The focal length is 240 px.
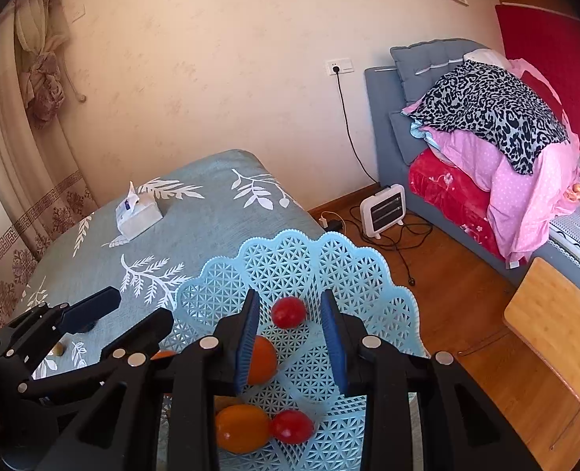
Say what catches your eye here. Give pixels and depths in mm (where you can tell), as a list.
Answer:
- wooden stool (559,332)
- small heater (384,210): 1277 mm
- light blue lattice basket (298,254): 214 mm

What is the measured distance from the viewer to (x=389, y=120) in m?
1.251

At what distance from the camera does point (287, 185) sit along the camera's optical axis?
4.683 feet

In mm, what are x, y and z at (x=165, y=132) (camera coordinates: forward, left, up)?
(1028, 625, 520)

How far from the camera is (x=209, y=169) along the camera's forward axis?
57.0cm

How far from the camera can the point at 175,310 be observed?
207 mm

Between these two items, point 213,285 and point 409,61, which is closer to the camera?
point 213,285

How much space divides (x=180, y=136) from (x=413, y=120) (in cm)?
125.2

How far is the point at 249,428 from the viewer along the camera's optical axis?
0.116 meters

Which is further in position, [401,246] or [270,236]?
[401,246]

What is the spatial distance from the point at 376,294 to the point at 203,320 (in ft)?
0.526

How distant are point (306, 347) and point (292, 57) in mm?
1356

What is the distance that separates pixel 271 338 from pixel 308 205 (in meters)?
1.389

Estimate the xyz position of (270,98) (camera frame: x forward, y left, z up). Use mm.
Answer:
(1133, 103, 722)

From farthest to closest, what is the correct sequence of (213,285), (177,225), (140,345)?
(177,225) → (213,285) → (140,345)

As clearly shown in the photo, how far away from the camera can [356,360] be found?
7.1cm

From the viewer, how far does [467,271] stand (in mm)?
976

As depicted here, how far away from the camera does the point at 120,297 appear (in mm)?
152
